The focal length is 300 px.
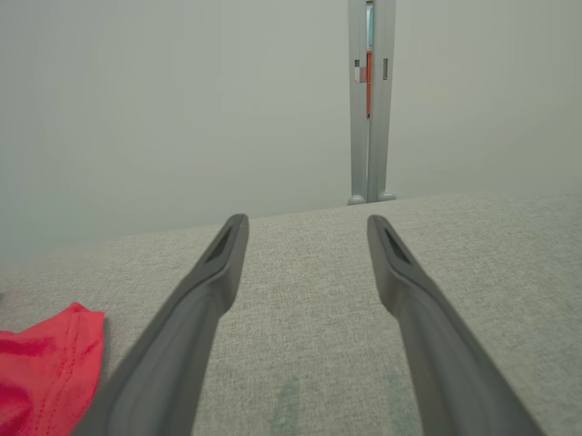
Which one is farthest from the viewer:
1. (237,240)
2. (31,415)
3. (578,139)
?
(578,139)

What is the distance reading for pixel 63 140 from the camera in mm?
528

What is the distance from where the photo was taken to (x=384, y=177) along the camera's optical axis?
61.6cm

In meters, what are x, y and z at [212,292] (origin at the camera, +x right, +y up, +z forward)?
(-0.020, -0.019, 0.077)

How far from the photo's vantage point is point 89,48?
0.466 m

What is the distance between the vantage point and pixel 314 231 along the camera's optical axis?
0.271 m

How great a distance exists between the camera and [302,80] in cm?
51.5

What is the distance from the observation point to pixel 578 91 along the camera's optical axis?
0.557 metres

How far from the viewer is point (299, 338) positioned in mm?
163

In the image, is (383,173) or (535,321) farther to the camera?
(383,173)

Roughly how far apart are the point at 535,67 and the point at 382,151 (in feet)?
1.081

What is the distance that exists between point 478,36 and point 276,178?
45.0cm

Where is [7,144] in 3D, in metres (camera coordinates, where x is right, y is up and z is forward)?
(-0.510, 0.132, 0.521)

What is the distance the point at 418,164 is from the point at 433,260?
453 millimetres

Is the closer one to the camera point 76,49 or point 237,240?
point 237,240

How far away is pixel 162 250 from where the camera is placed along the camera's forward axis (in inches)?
10.63

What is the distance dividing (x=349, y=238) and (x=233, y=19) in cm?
42.3

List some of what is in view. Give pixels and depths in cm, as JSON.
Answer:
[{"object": "crumpled red cloth", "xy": [2, 370], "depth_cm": 13.9}]
